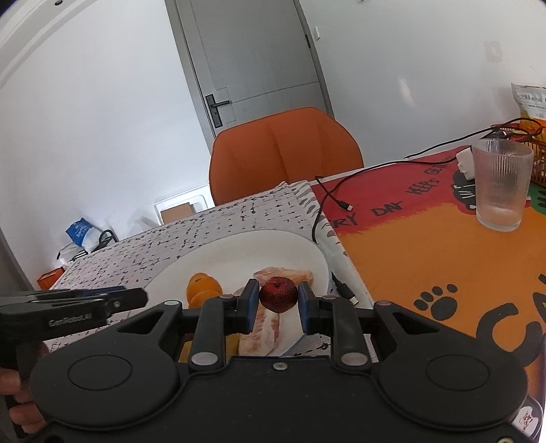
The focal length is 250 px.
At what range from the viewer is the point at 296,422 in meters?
0.04

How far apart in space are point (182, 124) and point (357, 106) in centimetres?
111.9

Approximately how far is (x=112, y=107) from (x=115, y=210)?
2.613ft

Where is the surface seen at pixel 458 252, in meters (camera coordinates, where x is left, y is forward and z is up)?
(-0.195, 0.228, -0.030)

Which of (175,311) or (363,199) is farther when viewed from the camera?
(363,199)

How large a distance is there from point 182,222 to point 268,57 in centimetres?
142.3

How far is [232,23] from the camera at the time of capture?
128.4 cm

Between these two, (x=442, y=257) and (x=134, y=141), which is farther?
(x=134, y=141)

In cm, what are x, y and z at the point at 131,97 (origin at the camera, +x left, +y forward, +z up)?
(104.2, 139.6, 89.7)

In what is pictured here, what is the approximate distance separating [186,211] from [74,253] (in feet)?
3.67

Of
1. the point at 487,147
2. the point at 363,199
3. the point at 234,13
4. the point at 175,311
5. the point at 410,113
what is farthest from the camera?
the point at 234,13

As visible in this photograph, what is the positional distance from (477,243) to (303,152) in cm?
63.9

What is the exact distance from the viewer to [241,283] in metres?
0.27

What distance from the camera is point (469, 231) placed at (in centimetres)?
25.0

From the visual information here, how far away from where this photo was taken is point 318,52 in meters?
1.40

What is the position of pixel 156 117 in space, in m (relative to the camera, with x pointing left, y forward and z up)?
(0.850, 1.489, 0.740)

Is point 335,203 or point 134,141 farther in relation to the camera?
point 134,141

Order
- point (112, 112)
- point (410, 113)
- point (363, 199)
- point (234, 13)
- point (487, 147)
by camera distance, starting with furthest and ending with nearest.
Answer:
point (112, 112), point (234, 13), point (410, 113), point (363, 199), point (487, 147)

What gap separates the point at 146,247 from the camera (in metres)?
0.45

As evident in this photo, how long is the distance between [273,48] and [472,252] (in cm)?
170.3

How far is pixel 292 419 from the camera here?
0.04 m

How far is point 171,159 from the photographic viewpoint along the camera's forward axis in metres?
1.62

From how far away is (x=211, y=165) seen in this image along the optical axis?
0.72m
